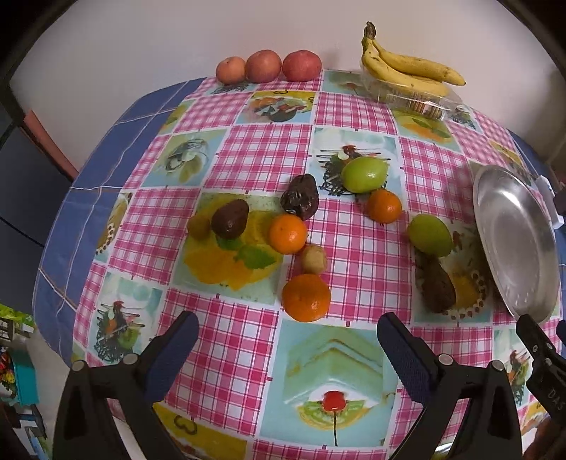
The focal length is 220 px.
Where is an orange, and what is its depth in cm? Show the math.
Position in the image: (305, 296)
Endpoints: (281, 297), (330, 297)
Size in the image = 330 - 281 = 49 px
True size ≈ 4.0 cm
Distance = focal length · true size / size in the image = 220 · 4.0 / 49 = 18.0 cm
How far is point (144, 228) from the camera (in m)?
0.244
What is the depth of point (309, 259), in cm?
18.7
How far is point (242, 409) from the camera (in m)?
0.154
